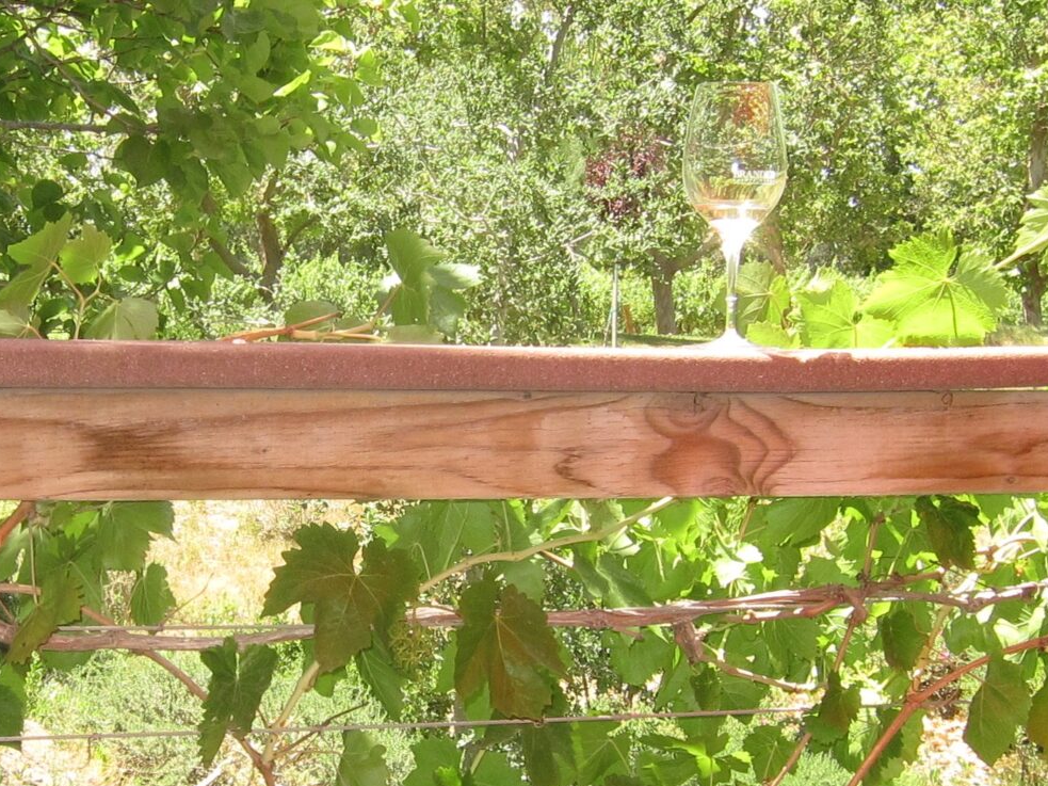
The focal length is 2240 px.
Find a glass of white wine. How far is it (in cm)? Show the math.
Position in the image: (734, 173)
Opposite edges: (734, 83), (734, 346)
Size in the image = 346 - 83 = 263 px
Real size ≈ 21.0 cm
Depth = focal length * real size / size in the image = 2240 * 21.0 / 263 = 178.9 cm
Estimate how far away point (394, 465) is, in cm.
129.4
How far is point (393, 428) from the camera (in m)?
1.291
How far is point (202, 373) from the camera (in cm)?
123.4
